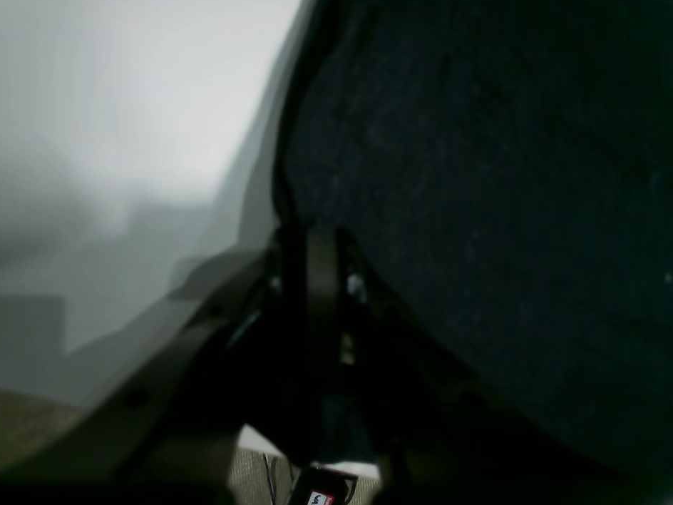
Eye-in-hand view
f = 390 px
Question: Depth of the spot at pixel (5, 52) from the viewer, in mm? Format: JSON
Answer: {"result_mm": 100}

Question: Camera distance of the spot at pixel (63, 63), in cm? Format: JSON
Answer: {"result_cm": 11}

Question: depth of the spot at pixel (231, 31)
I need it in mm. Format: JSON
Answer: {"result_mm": 118}

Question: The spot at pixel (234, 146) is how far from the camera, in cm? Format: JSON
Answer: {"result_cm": 12}

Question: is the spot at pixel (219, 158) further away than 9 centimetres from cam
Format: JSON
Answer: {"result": true}

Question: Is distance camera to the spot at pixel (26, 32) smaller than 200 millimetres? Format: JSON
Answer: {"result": true}

